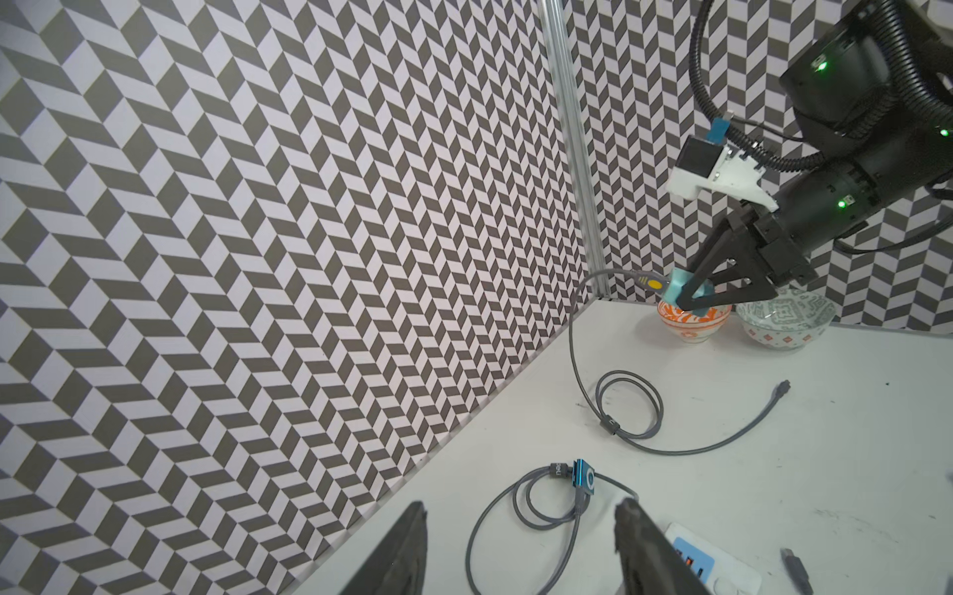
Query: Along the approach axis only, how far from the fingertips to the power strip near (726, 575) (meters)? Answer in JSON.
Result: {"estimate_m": 0.106}
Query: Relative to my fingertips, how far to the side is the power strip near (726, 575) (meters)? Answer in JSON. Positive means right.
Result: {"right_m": 0.194}
